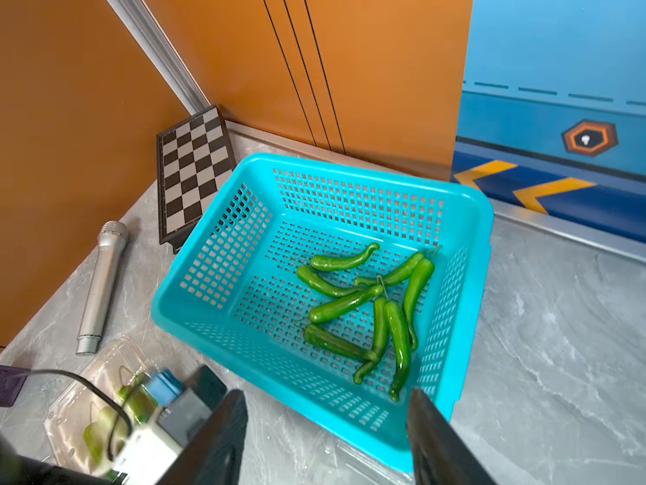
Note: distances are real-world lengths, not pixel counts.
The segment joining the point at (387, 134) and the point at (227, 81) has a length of 364 mm.
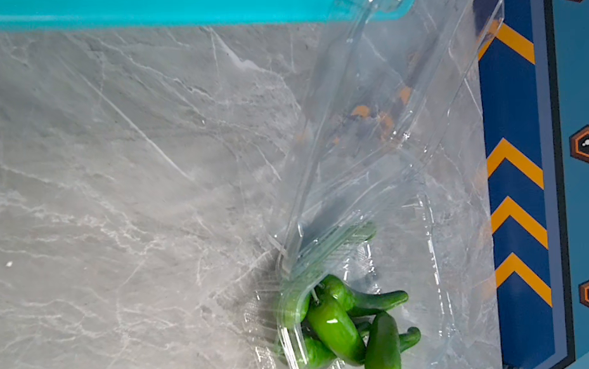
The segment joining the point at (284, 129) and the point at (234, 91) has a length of 45 mm.
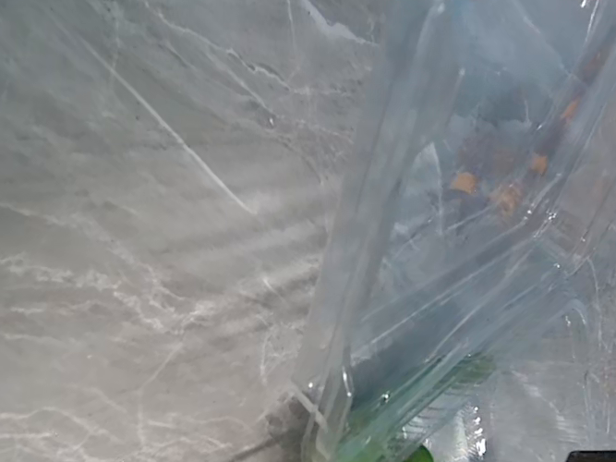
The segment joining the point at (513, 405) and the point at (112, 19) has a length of 256 mm.
